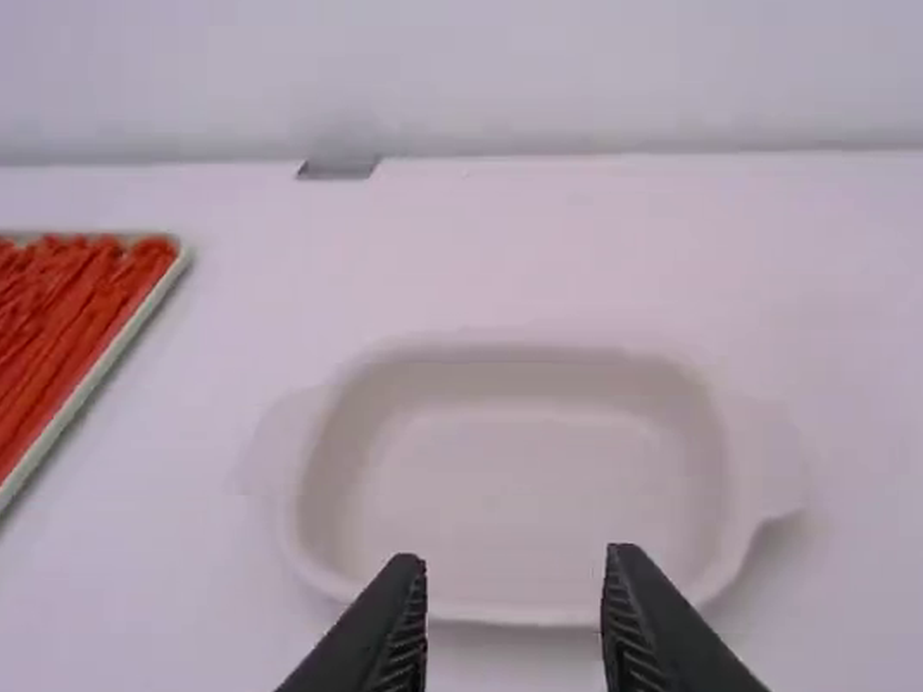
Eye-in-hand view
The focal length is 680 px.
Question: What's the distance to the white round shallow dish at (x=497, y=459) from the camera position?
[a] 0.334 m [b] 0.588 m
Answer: a

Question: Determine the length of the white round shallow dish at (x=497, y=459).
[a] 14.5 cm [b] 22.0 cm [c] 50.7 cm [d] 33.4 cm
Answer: b

